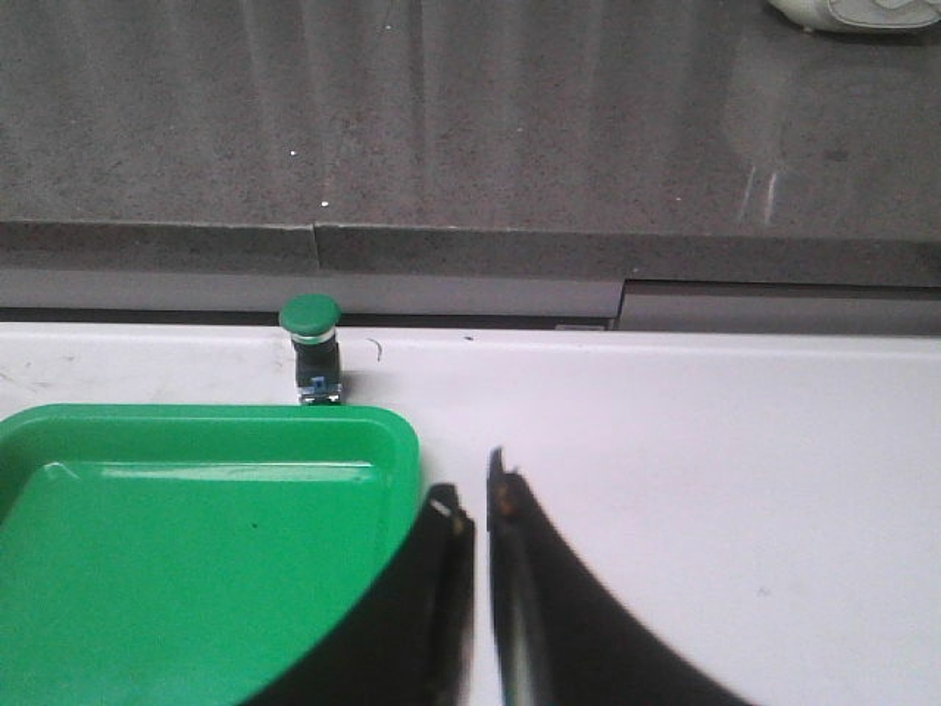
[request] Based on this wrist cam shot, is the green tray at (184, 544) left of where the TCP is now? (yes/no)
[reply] yes
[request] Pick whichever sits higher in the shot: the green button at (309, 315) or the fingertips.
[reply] The green button at (309, 315).
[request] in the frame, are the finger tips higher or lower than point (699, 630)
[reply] Higher.
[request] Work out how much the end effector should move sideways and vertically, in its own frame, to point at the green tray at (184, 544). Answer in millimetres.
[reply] Left by 164 millimetres, down by 184 millimetres.
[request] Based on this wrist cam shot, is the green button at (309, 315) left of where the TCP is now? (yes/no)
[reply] yes
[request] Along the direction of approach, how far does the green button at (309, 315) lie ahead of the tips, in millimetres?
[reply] Approximately 334 millimetres.
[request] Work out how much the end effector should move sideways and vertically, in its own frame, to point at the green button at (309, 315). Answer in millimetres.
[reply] Left by 104 millimetres, down by 77 millimetres.
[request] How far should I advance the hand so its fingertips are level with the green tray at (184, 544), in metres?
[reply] Roughly 0.245 metres.
